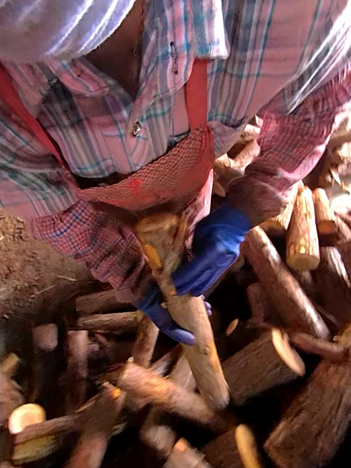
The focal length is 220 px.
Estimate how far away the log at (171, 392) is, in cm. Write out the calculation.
Edges: (118, 373), (216, 417)
Actual span: about 32.3 cm
Span in the image = sqrt((216 - 118)^2 + (417 - 373)^2) = 107 px
Distance = focal length * actual span / span in the image = 220 * 32.3 / 107 = 66.4 cm
